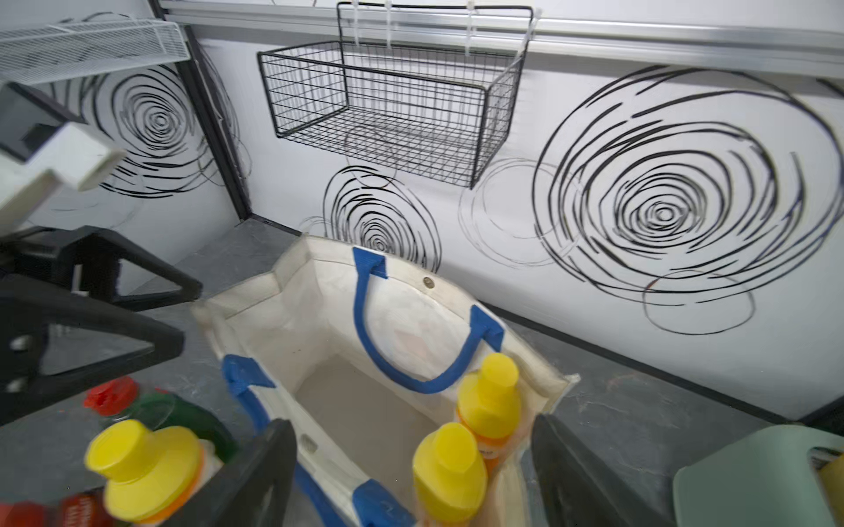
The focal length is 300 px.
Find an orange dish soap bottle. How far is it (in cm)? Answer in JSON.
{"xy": [488, 394], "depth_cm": 22.6}
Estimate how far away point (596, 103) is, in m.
0.363
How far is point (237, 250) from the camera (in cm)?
69.7
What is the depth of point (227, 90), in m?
0.661
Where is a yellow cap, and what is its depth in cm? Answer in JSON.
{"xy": [147, 463], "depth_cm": 19.6}
